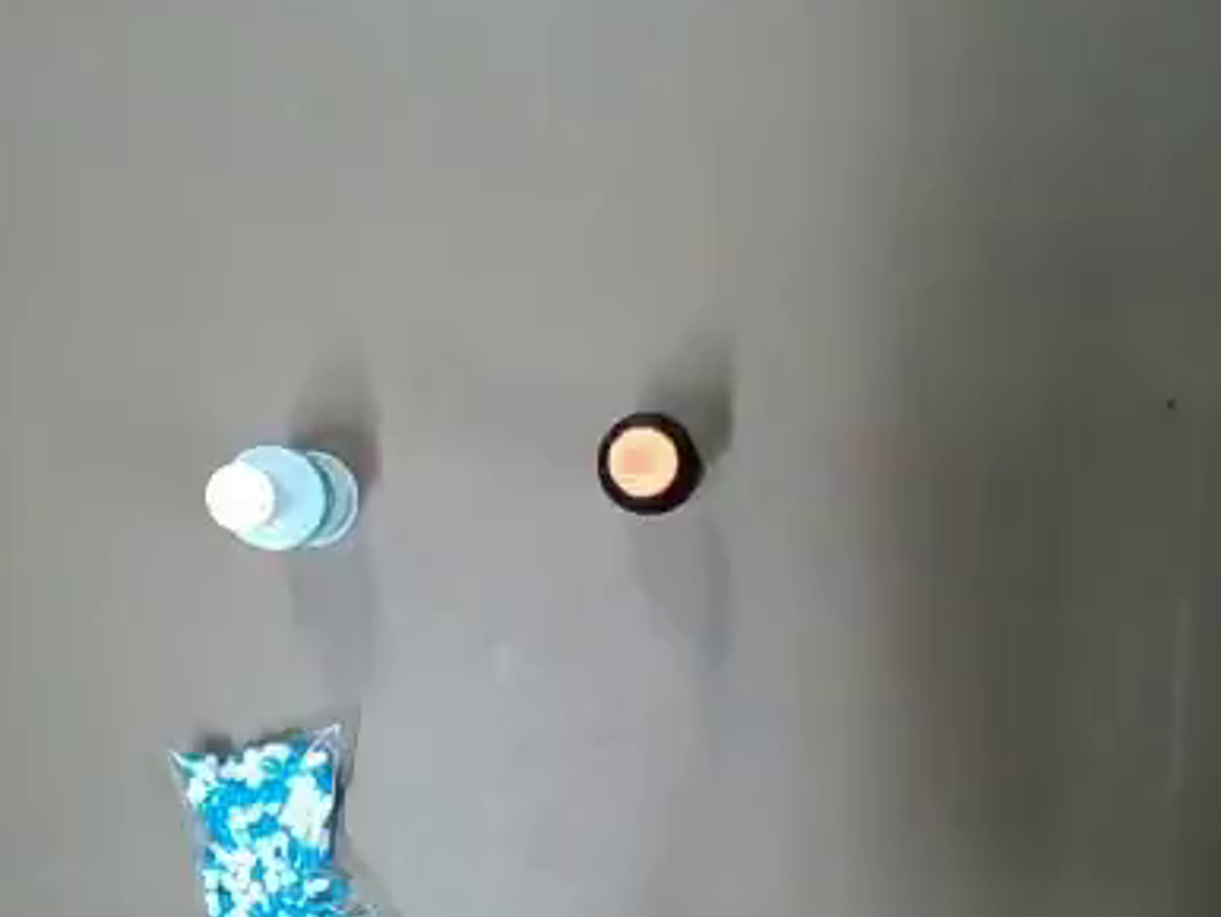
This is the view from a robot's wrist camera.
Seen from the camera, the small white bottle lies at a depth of 0.523 m.
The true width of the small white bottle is 0.044 m.
